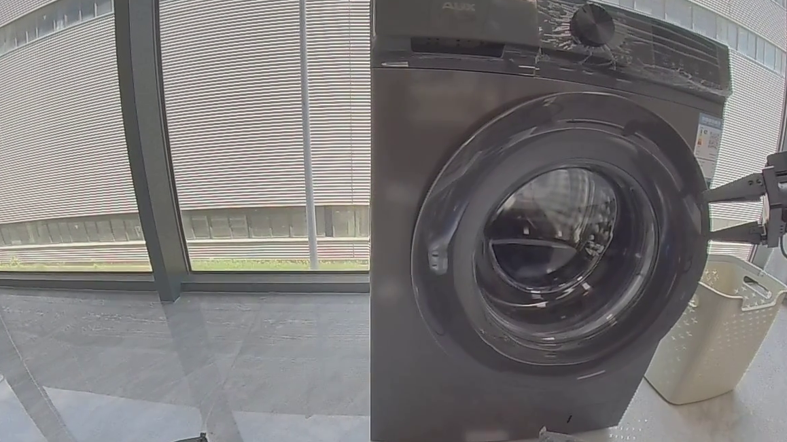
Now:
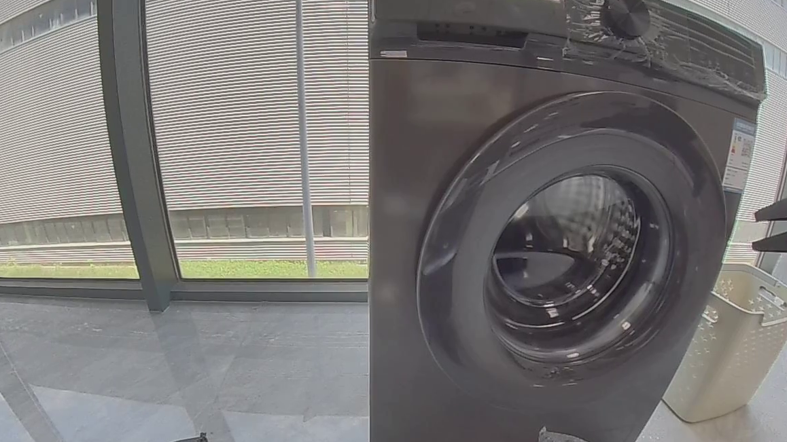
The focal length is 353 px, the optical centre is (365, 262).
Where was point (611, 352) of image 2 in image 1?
[599, 337]
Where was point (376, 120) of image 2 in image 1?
[377, 125]
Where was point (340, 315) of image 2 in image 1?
[343, 305]
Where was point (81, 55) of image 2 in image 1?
[87, 55]
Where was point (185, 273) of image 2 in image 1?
[195, 266]
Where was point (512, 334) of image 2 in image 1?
[505, 319]
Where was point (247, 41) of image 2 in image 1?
[254, 43]
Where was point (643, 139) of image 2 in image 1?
[617, 136]
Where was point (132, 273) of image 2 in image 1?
[143, 266]
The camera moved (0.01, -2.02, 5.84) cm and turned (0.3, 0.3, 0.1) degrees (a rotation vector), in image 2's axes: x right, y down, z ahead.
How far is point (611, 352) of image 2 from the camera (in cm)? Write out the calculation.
In image 1: (599, 337)
Lens distortion: too large to triangulate
Estimated depth ≈ 50.1 cm
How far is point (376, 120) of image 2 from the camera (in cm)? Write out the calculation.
In image 1: (377, 125)
Lens distortion: small
Corrected for the turn = (377, 125) rotated by (-0.3, -0.3, -0.1) degrees = (375, 127)
Disparity in y = 127 - 120 = 7 px, too small to triangulate
Estimated depth ≈ 37.0 cm
